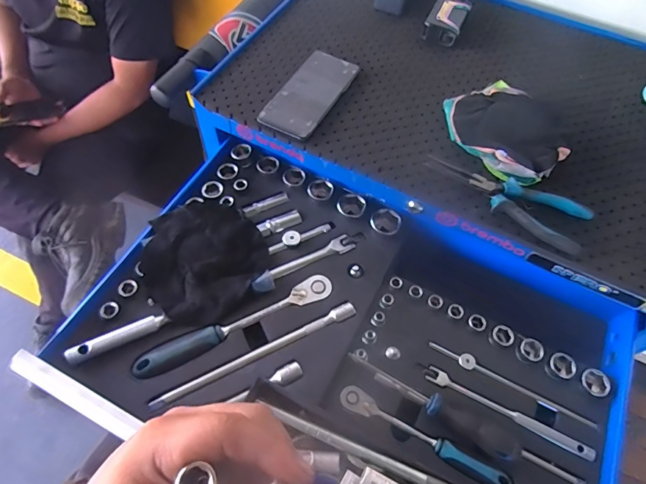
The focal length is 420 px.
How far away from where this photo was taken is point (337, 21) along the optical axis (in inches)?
26.46

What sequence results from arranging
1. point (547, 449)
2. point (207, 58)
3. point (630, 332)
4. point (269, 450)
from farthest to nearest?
point (207, 58)
point (630, 332)
point (547, 449)
point (269, 450)

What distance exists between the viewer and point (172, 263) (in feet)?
1.70

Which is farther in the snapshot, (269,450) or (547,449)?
(547,449)

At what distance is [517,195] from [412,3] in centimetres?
38.8

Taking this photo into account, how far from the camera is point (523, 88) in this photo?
1.998ft

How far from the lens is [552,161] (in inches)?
20.19

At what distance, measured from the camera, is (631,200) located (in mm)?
513

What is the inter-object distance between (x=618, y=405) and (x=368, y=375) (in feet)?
0.89

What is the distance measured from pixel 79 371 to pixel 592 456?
0.55 m

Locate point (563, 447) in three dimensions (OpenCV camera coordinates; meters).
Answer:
(0.253, 0.217, 0.445)

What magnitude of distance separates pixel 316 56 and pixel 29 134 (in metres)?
0.80

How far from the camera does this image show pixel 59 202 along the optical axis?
36.62 inches

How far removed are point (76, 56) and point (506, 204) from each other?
0.99 metres

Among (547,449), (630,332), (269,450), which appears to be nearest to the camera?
(269,450)

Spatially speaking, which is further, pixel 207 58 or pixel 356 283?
pixel 207 58

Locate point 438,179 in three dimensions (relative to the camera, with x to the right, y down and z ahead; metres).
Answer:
(0.140, -0.076, 0.514)

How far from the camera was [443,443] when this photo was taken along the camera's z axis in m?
0.44

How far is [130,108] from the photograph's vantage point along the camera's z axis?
1040 millimetres

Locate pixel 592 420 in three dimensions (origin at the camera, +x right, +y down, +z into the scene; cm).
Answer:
(29.5, 19.5, 46.3)

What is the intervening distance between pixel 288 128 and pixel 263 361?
289mm

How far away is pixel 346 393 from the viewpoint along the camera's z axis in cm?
46.5

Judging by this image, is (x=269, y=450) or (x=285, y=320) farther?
(x=285, y=320)
